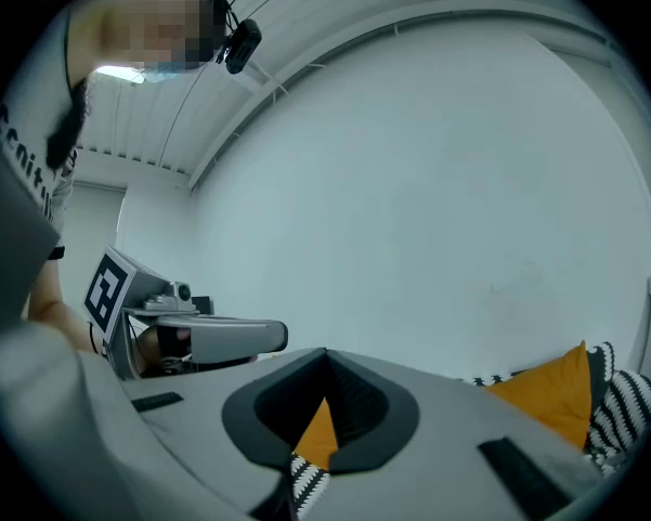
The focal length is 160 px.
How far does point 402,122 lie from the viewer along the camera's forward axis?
577 millimetres

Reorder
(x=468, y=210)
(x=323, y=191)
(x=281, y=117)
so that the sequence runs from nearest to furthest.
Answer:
(x=468, y=210) < (x=323, y=191) < (x=281, y=117)

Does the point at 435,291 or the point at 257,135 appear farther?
the point at 257,135

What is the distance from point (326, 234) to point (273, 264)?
1.364ft

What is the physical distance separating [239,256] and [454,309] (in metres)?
1.347

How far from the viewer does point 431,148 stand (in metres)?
0.504

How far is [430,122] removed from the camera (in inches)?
19.71

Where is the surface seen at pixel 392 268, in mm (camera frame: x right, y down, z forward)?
(247, 28, 578)

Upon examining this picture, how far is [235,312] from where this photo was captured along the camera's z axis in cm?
119.0

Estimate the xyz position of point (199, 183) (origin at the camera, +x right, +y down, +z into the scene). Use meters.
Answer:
(-1.905, -1.166, 2.019)

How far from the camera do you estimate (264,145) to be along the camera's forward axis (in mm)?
1152

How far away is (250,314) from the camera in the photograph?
107.3cm

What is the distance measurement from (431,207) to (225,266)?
1514 mm

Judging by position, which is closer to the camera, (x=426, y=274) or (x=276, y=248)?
(x=426, y=274)

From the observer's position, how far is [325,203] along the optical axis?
2.612 ft

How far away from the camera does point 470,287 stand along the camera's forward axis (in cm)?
42.3

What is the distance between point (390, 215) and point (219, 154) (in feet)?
7.472

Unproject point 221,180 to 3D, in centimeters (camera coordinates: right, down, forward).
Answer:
(-116.9, -90.0, 157.2)

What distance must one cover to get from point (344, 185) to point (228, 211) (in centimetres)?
121.0

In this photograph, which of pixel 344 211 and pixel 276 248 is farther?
pixel 276 248

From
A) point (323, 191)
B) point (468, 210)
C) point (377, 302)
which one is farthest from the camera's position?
point (323, 191)

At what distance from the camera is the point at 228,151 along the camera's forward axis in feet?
5.159

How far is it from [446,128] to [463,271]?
57.2 centimetres
